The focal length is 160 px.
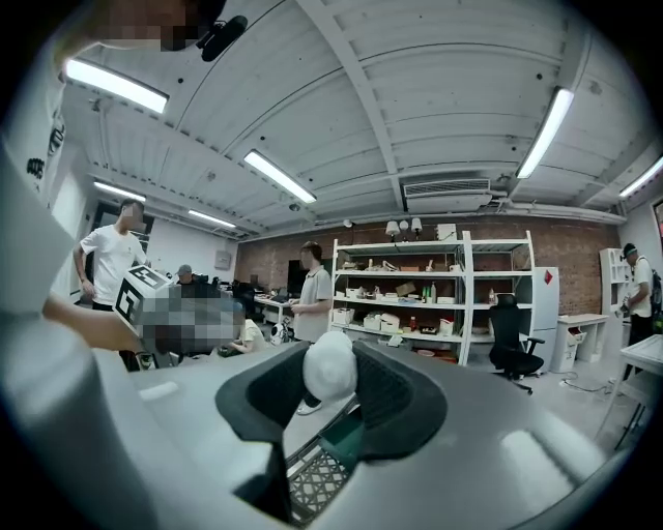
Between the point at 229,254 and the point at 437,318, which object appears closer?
the point at 437,318

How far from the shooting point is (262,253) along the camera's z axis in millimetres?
4340

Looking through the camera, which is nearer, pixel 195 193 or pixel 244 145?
pixel 244 145

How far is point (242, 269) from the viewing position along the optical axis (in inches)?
185.58

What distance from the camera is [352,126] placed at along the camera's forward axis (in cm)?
131.7

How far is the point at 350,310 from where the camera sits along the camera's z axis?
96.75 inches

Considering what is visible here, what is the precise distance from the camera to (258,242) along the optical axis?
453.2 cm

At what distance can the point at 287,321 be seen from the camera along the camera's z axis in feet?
11.00

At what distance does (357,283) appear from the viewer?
2.87 m

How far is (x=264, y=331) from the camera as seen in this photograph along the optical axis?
315.1cm

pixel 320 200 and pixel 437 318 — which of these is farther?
pixel 320 200

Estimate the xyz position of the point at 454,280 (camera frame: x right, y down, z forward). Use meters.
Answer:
(1.933, 0.235, 2.122)

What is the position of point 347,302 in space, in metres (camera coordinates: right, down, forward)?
(0.269, 0.702, 2.859)

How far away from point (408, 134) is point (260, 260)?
4.43 metres

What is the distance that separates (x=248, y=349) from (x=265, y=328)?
227.7cm

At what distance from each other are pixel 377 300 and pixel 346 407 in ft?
5.54

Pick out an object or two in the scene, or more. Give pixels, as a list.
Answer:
- green box (347,440)

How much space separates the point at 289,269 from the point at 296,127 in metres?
2.50
